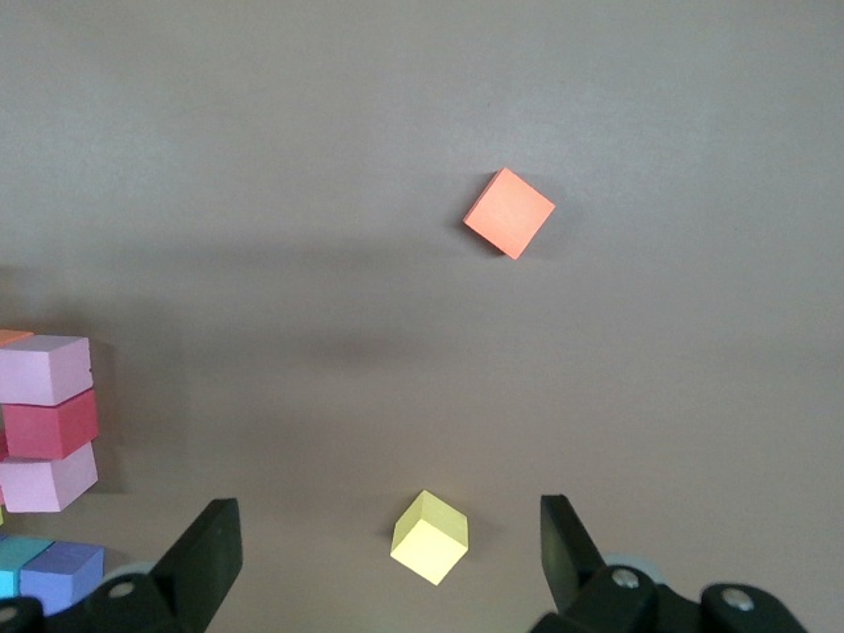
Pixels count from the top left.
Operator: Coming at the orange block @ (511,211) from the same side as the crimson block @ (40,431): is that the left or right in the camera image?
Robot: Left
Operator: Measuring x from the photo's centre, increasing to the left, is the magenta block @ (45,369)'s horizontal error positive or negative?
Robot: Positive
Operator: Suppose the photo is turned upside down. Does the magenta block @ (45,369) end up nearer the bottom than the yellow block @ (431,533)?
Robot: Yes
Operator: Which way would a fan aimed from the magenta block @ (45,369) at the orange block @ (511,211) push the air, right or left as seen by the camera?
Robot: Right
